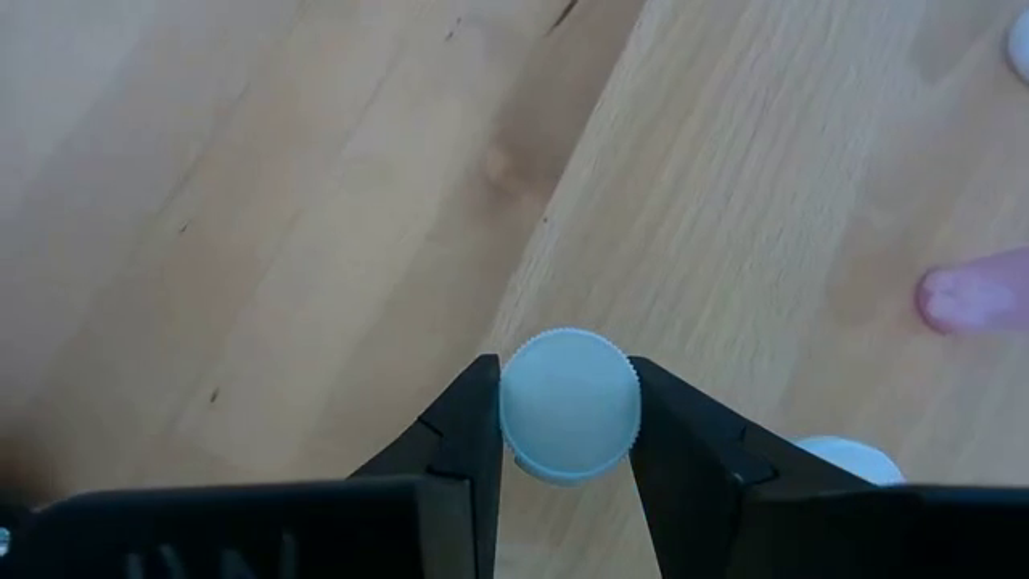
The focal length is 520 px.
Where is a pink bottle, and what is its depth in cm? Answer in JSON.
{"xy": [973, 295], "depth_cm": 15.4}
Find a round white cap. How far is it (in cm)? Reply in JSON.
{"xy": [569, 383], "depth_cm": 9.4}
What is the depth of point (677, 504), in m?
0.08
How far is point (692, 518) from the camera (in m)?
0.07
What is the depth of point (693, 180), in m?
0.17
